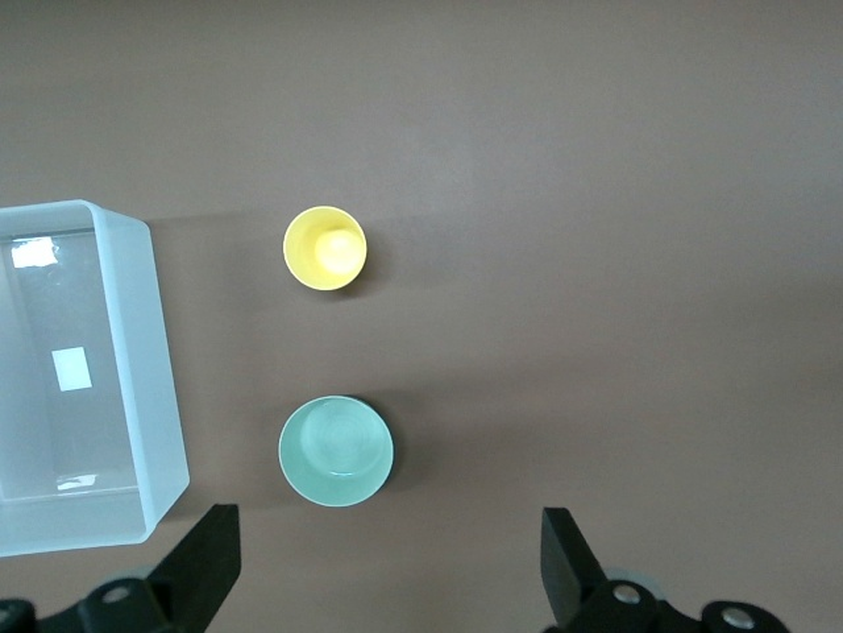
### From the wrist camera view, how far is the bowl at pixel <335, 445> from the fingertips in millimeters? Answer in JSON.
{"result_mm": 434}

